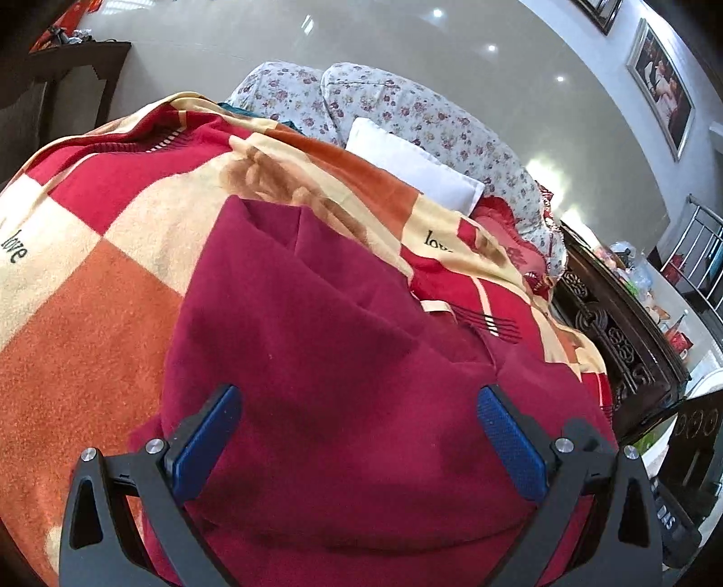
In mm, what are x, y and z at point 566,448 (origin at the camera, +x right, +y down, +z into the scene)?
(62, 44, 58)

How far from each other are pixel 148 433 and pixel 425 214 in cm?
43.1

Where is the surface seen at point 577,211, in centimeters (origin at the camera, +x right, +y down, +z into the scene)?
(118.5, -50.1, 110.5)

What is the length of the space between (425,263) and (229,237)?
0.284 m

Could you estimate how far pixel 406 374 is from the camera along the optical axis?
150mm

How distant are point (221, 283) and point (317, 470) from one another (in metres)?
0.100

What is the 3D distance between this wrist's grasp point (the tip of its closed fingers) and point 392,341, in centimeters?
3.1

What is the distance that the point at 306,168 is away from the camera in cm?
29.9

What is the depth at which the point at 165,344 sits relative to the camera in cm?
12.1

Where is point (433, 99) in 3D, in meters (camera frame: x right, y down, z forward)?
(0.224, -0.627, 0.658)

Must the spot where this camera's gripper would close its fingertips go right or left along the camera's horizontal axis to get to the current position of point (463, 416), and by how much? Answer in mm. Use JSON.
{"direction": "right", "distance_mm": 59}

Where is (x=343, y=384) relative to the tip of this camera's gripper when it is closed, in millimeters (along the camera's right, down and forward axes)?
(-8, 5, 4)

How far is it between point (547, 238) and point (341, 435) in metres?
1.084

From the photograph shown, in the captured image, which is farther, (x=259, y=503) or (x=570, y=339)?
(x=570, y=339)

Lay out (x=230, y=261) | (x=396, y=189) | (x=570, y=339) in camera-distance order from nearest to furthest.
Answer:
(x=230, y=261) < (x=396, y=189) < (x=570, y=339)

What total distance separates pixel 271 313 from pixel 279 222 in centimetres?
6.6

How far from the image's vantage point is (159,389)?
10.9 centimetres

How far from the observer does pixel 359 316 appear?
145 mm

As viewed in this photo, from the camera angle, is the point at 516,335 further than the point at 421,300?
Yes

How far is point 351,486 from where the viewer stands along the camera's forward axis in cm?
11.4

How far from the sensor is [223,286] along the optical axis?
0.121m

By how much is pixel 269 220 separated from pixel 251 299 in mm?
59

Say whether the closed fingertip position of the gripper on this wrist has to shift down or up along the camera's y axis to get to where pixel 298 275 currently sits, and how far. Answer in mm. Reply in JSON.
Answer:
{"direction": "up", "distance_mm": 49}

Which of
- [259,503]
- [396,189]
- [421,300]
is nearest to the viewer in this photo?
[259,503]

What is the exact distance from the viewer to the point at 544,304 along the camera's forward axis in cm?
71.5

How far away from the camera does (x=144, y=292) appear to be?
0.125 meters

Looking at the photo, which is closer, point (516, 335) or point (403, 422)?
point (403, 422)
